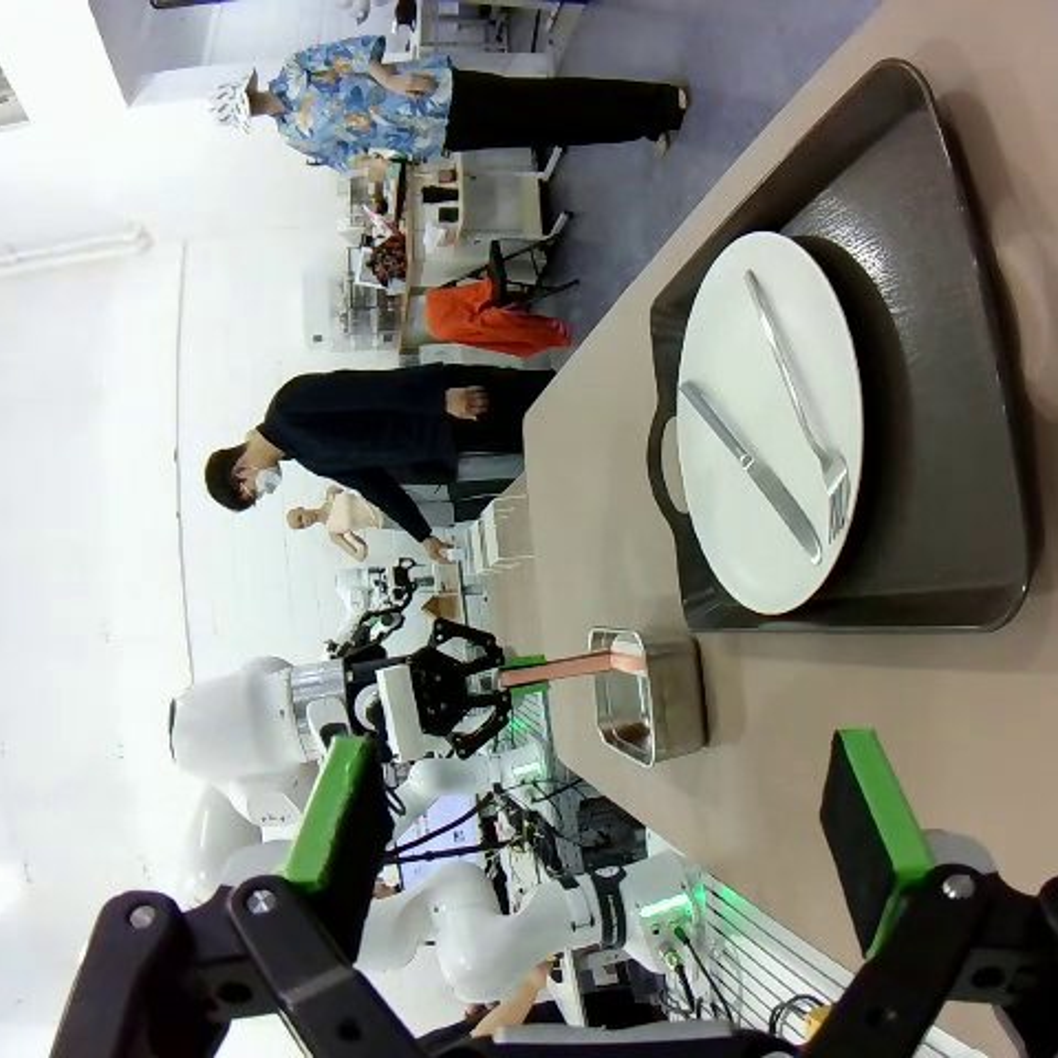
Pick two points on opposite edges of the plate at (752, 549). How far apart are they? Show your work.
Real size ≈ 25.6 cm
Opposite edges: (770, 232), (770, 613)
Size in pixels = 613 - 232 = 381 px
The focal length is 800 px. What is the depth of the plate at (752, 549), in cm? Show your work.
Depth = focal length · real size / size in pixels = 800 · 25.6 / 381 = 53.8 cm
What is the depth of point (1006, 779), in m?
0.36
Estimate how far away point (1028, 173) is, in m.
0.31
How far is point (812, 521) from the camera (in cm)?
49.7
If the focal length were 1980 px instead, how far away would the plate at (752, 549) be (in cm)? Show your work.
Depth = focal length · real size / size in pixels = 1980 · 25.6 / 381 = 133.0 cm
